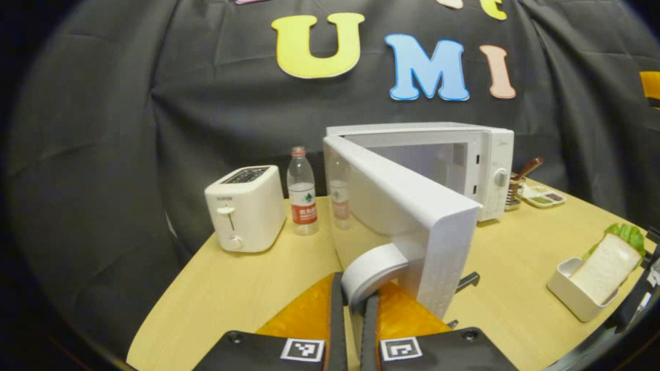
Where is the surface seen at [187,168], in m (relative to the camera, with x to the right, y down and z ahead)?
(-0.548, -0.066, 0.770)

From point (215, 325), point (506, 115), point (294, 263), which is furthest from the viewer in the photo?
point (506, 115)

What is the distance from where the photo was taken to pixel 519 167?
2.847 ft

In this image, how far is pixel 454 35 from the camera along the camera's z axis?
710 mm

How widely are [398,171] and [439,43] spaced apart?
0.956m

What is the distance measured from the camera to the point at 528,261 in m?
0.337

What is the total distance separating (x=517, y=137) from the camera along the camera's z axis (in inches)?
32.81

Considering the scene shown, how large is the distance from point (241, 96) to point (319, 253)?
63.4cm

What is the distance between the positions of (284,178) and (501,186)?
696mm

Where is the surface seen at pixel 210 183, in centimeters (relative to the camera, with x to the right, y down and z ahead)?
(-45.6, -0.3, 80.6)

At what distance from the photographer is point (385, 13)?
67.9 cm

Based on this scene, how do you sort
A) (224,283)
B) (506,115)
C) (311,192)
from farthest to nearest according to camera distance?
1. (506,115)
2. (311,192)
3. (224,283)

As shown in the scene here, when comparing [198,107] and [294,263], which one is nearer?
[294,263]

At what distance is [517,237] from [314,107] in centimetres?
78.1

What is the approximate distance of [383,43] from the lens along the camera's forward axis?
722 millimetres

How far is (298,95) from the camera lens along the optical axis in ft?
2.465

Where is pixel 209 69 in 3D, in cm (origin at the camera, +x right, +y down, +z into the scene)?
(-46.0, -47.1, 67.3)

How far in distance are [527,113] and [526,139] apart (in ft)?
0.504

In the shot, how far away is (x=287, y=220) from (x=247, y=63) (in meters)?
0.637

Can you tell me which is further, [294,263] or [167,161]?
[167,161]

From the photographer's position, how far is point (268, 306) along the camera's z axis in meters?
0.354

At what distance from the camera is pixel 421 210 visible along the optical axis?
103mm
